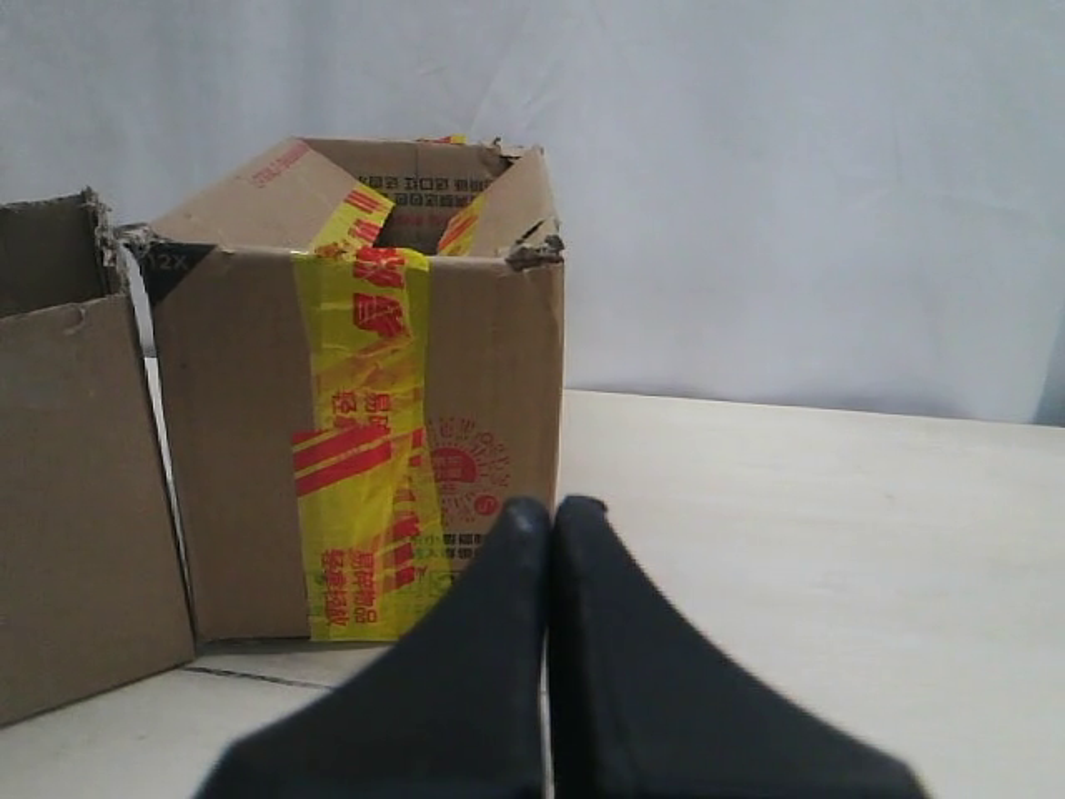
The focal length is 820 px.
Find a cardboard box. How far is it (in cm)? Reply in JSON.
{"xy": [65, 500], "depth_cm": 33.1}
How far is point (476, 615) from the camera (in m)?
0.083
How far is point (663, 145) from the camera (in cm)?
60.7
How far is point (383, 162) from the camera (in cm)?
53.3
